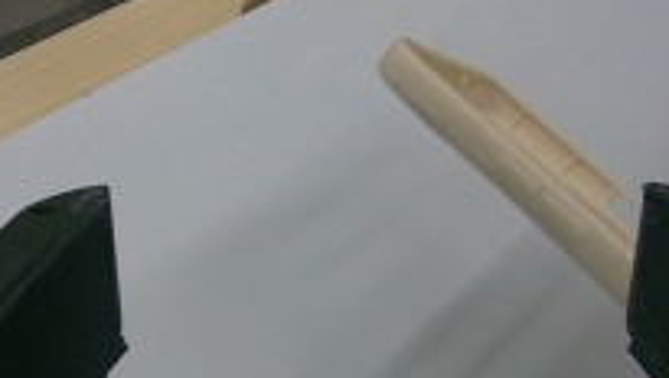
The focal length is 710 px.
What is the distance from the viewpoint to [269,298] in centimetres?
29.4

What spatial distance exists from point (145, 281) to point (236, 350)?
0.174ft

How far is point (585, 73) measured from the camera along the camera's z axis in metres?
0.39

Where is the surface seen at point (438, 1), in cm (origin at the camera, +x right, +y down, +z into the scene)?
(6.5, -11.9, 44.7)

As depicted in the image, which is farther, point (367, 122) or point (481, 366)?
point (367, 122)

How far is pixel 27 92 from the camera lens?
1.388ft

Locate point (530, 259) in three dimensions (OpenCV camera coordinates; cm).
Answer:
(8.4, 3.0, 30.7)

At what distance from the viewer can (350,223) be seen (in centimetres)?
32.3

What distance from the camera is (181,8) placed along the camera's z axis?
1.590 ft

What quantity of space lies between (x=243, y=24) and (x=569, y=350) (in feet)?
0.89

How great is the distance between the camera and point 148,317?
0.29 metres

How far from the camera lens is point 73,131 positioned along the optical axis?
1.202ft

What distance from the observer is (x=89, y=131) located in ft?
1.20

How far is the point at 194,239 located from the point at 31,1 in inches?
63.87

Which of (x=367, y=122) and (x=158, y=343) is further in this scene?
(x=367, y=122)

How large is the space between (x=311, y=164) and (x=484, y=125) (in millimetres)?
173

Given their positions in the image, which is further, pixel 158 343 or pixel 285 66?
pixel 285 66
